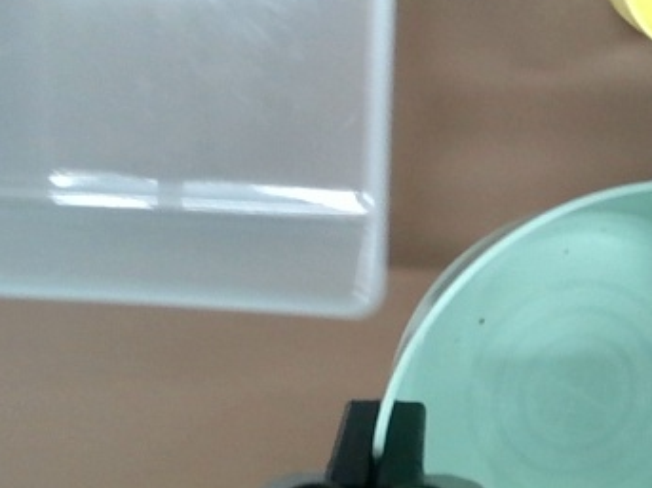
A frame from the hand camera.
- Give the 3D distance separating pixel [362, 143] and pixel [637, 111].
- 142 millimeters
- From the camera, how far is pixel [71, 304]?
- 435 millimeters
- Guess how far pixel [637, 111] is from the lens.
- 352 millimeters
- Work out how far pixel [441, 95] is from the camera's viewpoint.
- 366 millimeters
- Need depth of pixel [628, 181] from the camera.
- 364 millimeters
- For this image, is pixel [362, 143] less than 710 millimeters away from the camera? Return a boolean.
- true
